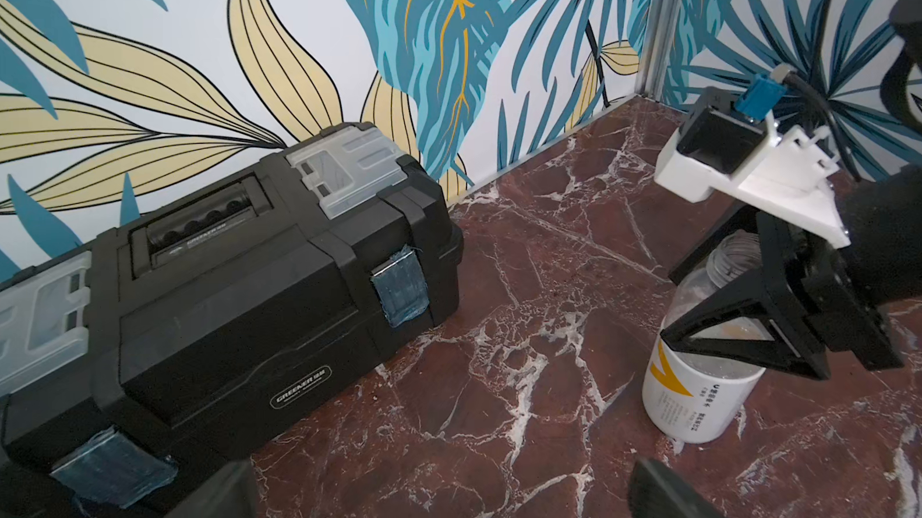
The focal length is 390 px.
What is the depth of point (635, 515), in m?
0.092
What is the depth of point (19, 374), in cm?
27.2
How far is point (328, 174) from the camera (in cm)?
38.0
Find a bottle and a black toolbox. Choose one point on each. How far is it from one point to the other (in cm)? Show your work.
Bottle: pixel (696, 388), depth ~ 29.2 cm
Black toolbox: pixel (152, 351), depth ~ 28.2 cm
Difference across the image ~ 39.9 cm
Depth difference = 29.2 - 28.2 = 1.0 cm
Total distance = sqrt(difference across the image**2 + depth difference**2) = sqrt(39.9**2 + 1.0**2) = 39.9 cm
